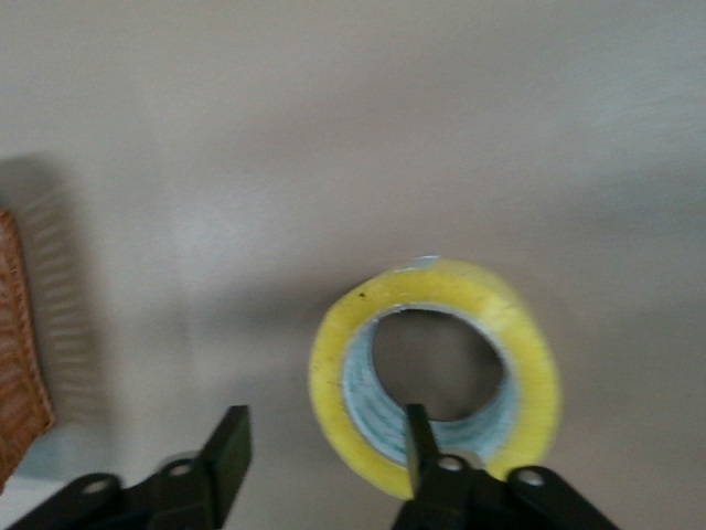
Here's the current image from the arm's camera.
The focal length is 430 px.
Question: Give me the range from the camera to the surface at (614, 274). Measure in centimeters. Leave out the unit.
Answer: 20.1

Question: Is the yellow tape roll at (332, 377) at less than 10 centimetres from the camera? True or false?
Answer: False.

Question: How far into the scene is the surface at (576, 311), counting from the camera (centimeters)? Leave out the unit.
Answer: 20.8

Question: At what distance from the camera does the surface at (149, 510) appear (centimeters)? Leave out the unit.
Answer: 10.2

